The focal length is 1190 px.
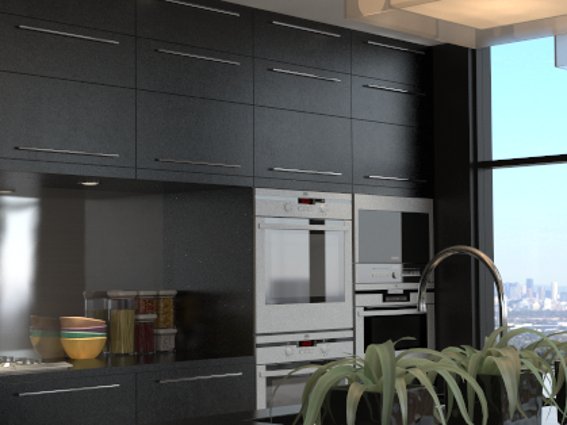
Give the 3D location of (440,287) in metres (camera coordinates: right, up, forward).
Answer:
(0.90, -0.43, 6.78)

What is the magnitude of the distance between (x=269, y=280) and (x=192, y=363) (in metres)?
0.62

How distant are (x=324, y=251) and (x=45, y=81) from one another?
181cm

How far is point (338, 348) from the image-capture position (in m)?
6.20

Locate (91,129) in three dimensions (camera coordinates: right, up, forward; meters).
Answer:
(-0.82, 0.35, 5.15)

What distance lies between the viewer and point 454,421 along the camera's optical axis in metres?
2.42

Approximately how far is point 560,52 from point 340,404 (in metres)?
1.85

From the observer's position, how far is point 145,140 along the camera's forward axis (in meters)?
5.35

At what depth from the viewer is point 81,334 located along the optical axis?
5.66m

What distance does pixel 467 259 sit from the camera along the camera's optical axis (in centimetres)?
665

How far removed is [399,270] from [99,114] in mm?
2130

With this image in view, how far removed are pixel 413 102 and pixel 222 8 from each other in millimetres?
1474

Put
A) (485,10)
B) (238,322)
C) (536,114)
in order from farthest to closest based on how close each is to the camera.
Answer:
(536,114), (238,322), (485,10)

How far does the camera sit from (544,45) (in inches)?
254

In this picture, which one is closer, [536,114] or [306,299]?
[306,299]

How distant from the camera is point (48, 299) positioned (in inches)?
227

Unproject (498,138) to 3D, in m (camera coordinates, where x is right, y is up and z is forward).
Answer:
(1.21, 0.41, 6.65)

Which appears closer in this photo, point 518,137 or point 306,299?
point 306,299

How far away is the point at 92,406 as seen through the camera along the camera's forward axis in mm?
5095

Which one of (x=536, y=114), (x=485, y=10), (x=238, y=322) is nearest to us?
(x=485, y=10)

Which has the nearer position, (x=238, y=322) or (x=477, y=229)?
(x=238, y=322)

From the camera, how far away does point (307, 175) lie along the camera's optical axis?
6.09 meters

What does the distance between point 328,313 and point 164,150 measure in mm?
1320
